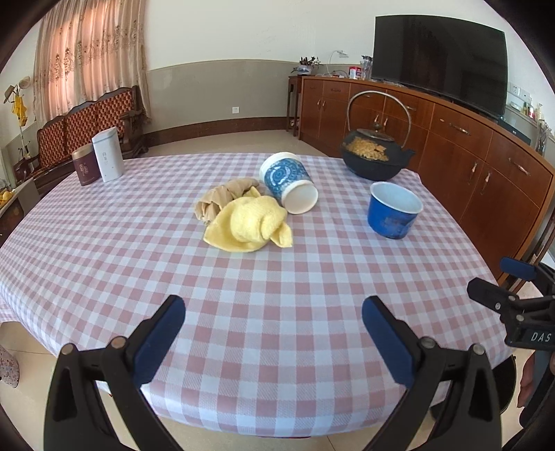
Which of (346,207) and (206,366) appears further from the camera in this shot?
(346,207)

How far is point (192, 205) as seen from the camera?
31.8cm

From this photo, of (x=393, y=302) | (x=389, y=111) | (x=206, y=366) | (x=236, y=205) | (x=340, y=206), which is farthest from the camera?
(x=389, y=111)

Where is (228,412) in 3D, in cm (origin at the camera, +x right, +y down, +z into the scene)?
(-3.1, 12.8, 11.3)

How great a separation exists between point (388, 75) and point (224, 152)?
162.6 centimetres

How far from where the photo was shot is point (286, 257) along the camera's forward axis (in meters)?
0.236

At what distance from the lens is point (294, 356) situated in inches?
5.93

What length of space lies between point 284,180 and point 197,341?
0.222 metres

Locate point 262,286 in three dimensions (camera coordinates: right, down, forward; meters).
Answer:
(-0.009, 0.049, 0.206)

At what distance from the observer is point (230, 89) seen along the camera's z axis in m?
2.052

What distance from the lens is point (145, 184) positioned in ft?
1.249

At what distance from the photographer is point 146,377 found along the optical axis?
0.192 feet

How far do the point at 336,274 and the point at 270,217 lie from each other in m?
0.093

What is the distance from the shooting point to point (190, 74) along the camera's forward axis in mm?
1767

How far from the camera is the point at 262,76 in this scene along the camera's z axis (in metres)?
2.045

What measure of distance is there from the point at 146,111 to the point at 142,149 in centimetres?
48.5

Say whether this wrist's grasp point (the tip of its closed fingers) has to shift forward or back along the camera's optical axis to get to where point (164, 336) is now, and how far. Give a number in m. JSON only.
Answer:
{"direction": "back", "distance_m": 0.051}

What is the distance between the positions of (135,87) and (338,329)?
270.3 cm

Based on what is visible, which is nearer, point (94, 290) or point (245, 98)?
point (94, 290)

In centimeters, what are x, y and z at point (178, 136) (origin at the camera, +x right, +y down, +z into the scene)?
(-114.0, -122.4, 221.9)

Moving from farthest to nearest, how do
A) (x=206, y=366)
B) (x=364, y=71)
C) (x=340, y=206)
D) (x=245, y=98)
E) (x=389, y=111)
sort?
(x=245, y=98), (x=364, y=71), (x=389, y=111), (x=340, y=206), (x=206, y=366)

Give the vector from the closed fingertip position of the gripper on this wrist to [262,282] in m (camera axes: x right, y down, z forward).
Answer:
(-0.009, 0.011, 0.079)

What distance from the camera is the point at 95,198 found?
34.5 centimetres

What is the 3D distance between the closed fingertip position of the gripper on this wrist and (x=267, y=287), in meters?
0.076

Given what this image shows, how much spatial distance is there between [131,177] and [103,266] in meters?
0.293

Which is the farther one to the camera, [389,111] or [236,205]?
[389,111]

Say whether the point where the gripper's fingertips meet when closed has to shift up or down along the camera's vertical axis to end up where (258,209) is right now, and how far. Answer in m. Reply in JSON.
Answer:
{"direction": "up", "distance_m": 0.062}
